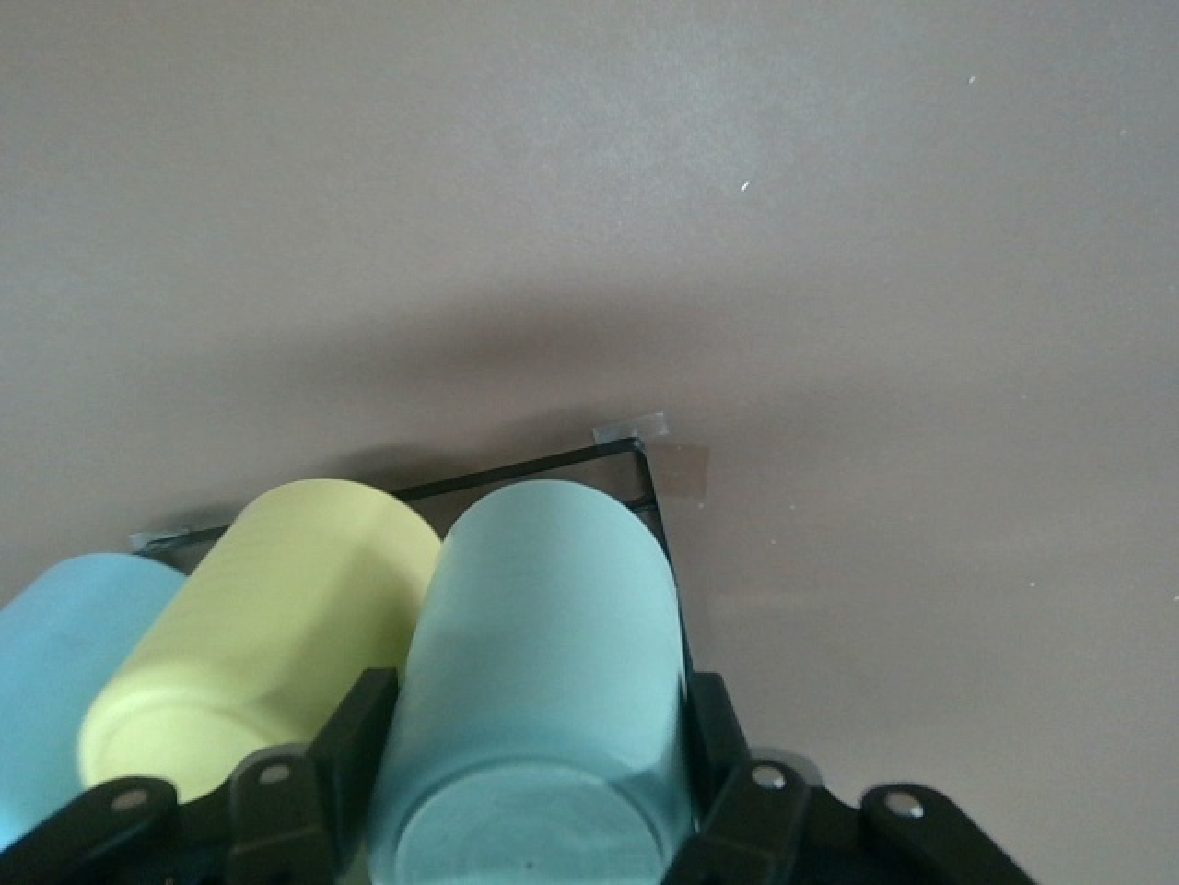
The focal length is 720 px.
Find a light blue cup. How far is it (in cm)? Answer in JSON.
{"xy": [535, 764], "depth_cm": 11.0}
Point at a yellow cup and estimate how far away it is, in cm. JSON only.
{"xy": [308, 594], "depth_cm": 17.2}
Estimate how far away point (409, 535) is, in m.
0.21
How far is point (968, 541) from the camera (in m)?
0.32
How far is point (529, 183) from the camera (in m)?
0.27
